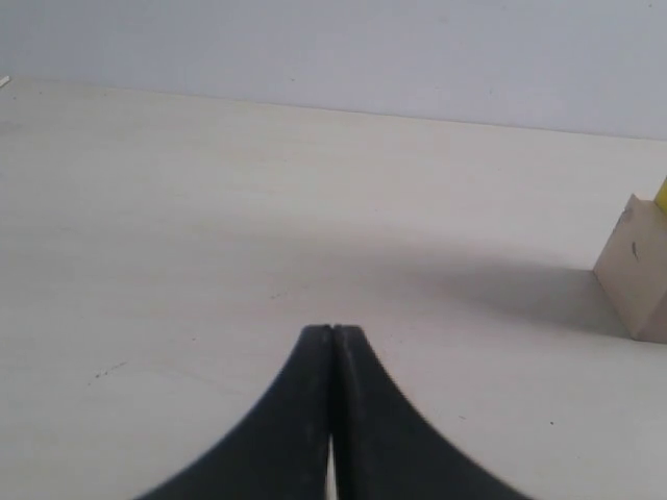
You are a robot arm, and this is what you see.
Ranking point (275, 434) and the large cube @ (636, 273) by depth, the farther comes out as the large cube @ (636, 273).
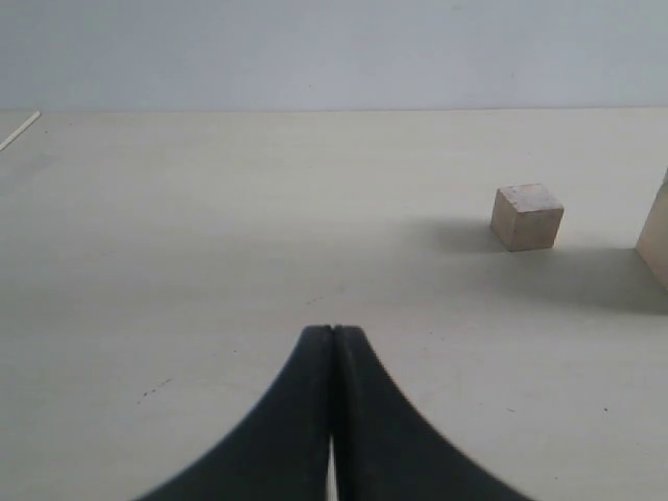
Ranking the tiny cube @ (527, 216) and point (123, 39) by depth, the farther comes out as point (123, 39).
